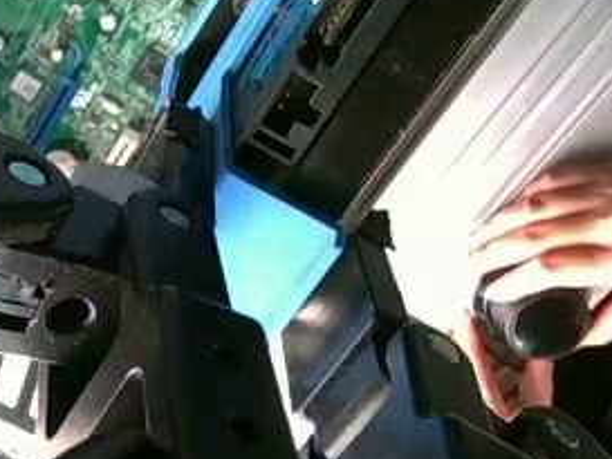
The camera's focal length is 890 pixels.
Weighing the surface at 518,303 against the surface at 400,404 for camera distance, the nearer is the surface at 400,404.
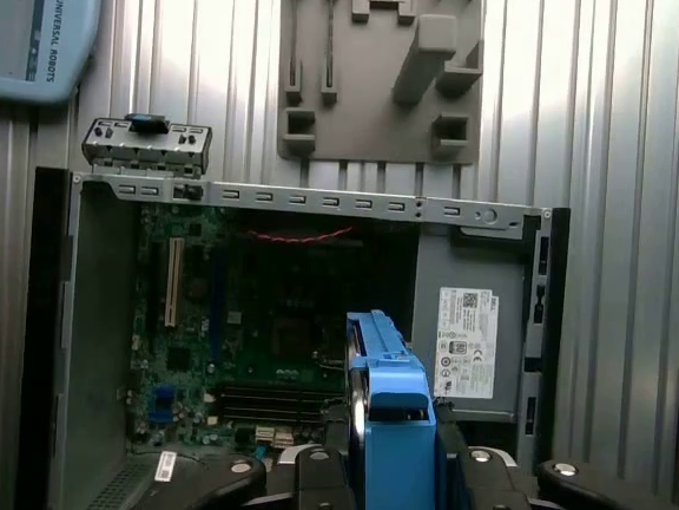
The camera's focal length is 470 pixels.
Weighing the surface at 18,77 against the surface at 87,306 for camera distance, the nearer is the surface at 87,306.
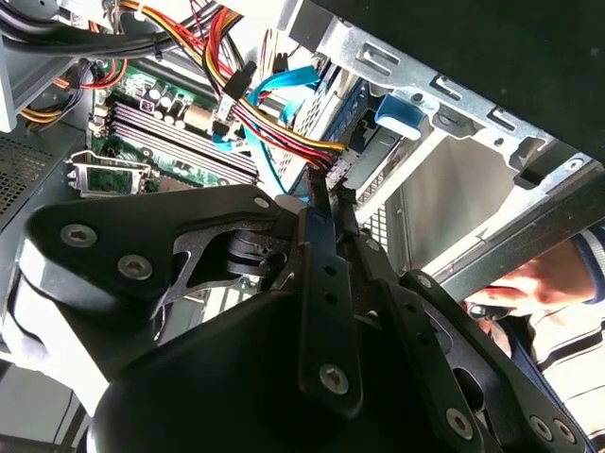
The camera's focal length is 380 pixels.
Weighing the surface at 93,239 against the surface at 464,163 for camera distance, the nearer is the surface at 93,239.
